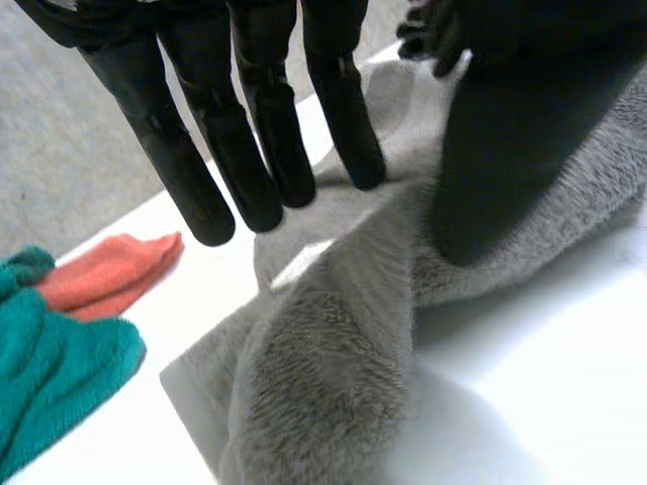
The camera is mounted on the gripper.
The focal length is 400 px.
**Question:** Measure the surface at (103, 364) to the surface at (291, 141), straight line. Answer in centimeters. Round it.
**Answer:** 21 centimeters

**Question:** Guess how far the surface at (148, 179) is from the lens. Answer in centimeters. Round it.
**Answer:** 67 centimeters

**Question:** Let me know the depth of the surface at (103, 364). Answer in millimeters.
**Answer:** 251 millimeters

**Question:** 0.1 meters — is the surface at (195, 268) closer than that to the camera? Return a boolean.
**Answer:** false

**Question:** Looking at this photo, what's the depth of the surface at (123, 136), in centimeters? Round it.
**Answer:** 64 centimeters

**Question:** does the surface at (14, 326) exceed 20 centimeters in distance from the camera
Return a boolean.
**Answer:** true

